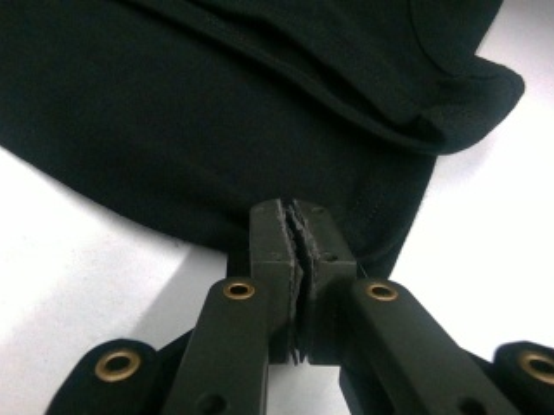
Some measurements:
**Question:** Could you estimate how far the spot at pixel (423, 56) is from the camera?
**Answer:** It's about 17.1 centimeters away.

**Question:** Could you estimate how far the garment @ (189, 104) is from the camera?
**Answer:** It's about 13.6 centimeters away.

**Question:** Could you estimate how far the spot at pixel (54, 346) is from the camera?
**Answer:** It's about 9.7 centimeters away.

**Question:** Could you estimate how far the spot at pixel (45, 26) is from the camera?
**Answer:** It's about 13.7 centimeters away.

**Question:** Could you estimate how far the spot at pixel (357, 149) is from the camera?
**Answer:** It's about 14.4 centimeters away.

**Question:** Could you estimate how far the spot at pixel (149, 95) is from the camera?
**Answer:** It's about 13.4 centimeters away.

